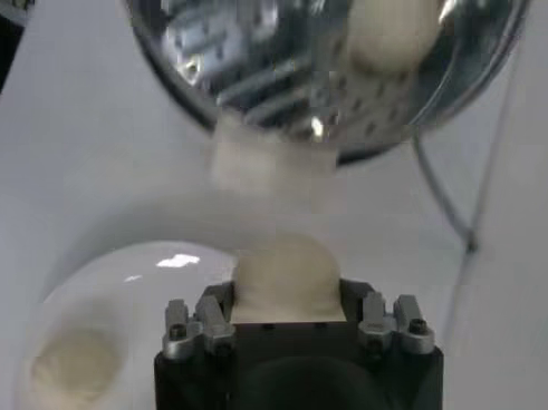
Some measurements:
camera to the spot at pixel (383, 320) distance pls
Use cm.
16.1
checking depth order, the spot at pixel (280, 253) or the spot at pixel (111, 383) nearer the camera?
spot at pixel (280, 253)
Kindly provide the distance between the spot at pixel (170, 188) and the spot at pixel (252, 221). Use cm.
10.4
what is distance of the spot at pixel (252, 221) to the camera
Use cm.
44.2
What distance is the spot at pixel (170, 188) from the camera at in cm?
43.0
